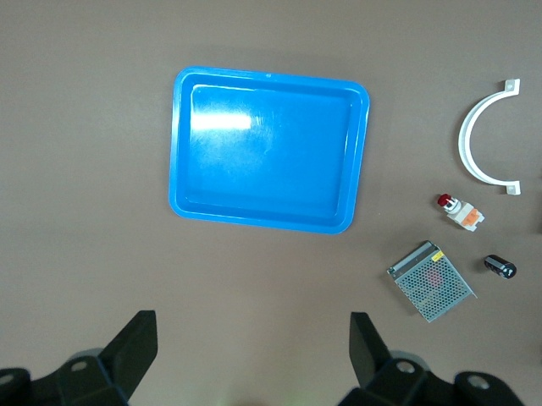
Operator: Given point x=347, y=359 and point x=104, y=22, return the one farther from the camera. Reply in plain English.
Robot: Of point x=347, y=359 and point x=104, y=22, the more remote from the camera is point x=347, y=359.
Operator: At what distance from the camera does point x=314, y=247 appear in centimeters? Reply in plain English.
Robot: Point x=314, y=247 lies at roughly 62.9 cm from the camera.
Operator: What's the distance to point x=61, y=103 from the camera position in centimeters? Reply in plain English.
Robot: The distance from the camera to point x=61, y=103 comes out to 59.3 cm.
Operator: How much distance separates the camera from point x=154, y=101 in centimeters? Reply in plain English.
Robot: Along the camera's viewing axis, point x=154, y=101 is 58.8 cm out.
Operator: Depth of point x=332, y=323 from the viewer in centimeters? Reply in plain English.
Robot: The depth of point x=332, y=323 is 65.7 cm.
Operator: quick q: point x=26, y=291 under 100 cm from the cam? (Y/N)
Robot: Y.
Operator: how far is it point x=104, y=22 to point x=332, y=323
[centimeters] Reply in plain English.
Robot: Taking depth into account, point x=104, y=22 and point x=332, y=323 are 69.8 cm apart.
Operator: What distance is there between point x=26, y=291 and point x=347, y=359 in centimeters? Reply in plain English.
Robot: The Euclidean distance from point x=26, y=291 to point x=347, y=359 measures 67.2 cm.
